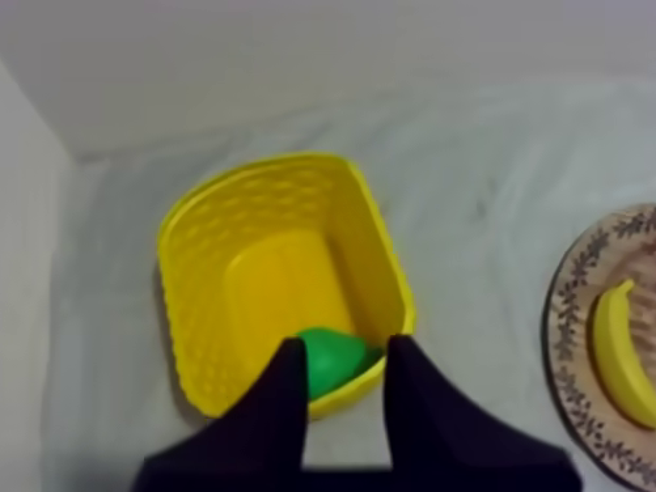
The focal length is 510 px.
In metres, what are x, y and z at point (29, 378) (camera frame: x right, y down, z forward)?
(-0.341, 0.151, 0.491)

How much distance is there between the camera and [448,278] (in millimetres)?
511

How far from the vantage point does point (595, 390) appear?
0.419 meters

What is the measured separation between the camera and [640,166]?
0.542 m

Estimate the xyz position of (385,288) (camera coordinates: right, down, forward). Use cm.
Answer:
(4.9, 3.6, 42.7)

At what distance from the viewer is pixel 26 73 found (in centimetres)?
52.4

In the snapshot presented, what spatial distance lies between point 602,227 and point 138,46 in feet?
1.859

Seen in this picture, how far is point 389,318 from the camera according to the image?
1.436 ft

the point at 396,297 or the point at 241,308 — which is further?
the point at 241,308

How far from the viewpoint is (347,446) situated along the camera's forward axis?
43.9 centimetres

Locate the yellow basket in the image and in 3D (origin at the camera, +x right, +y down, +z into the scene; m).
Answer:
[197, 301], at (-0.125, 0.053, 0.474)

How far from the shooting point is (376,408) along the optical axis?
1.492 feet

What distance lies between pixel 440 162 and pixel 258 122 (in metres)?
0.245

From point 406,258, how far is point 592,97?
1.187 feet

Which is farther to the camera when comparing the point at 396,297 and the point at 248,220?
the point at 248,220

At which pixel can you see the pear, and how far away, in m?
[338,369], 0.409 m

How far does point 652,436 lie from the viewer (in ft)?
1.266

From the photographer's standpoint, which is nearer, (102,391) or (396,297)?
(396,297)

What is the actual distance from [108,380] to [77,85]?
36.0 centimetres
